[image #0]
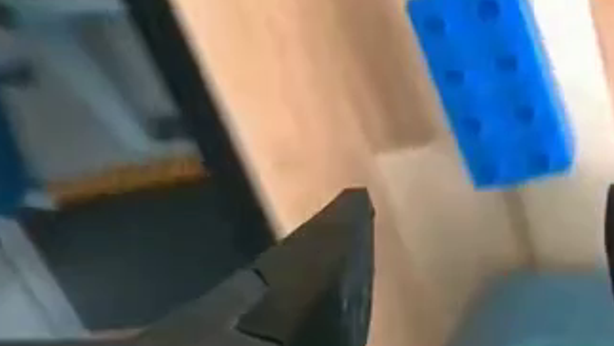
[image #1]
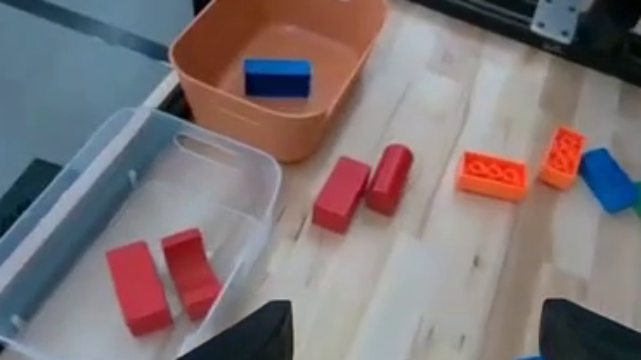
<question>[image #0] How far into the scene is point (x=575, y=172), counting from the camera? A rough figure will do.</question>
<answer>approximately 19 centimetres</answer>
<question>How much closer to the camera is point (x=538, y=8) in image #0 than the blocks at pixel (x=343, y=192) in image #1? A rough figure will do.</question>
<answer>31 centimetres</answer>
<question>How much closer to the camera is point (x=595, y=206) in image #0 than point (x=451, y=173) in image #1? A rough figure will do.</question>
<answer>35 centimetres</answer>
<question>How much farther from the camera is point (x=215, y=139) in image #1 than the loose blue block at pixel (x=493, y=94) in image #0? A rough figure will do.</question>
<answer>27 centimetres</answer>
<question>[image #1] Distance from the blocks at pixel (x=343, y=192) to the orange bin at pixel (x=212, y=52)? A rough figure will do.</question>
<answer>approximately 20 centimetres</answer>
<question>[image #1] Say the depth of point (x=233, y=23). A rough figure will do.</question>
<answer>approximately 58 centimetres</answer>
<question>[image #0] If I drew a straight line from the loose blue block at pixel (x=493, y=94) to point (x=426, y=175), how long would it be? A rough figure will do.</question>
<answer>approximately 5 centimetres</answer>
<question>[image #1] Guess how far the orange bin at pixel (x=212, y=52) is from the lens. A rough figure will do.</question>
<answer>approximately 56 centimetres</answer>
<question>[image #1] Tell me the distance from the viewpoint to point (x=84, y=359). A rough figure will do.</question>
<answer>approximately 41 centimetres</answer>
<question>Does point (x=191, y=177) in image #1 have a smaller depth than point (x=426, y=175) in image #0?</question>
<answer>no</answer>
